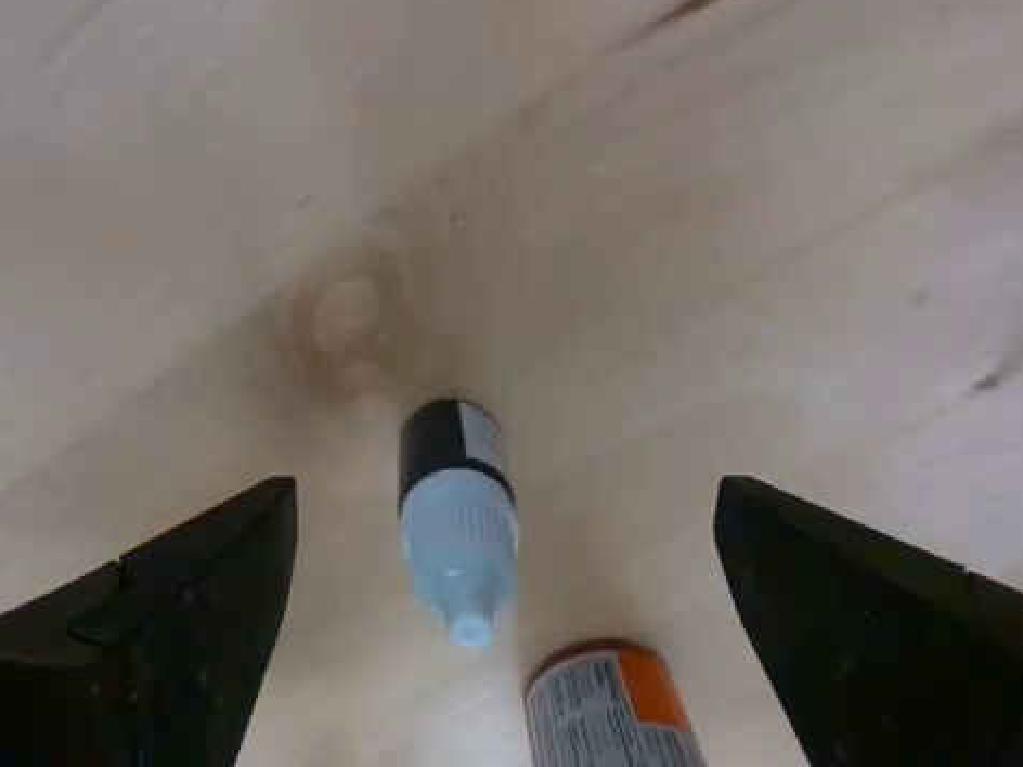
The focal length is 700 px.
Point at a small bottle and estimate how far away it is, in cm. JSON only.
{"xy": [460, 529], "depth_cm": 10.3}
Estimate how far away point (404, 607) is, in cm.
15.2
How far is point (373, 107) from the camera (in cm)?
10.7
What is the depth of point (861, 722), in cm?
7.5
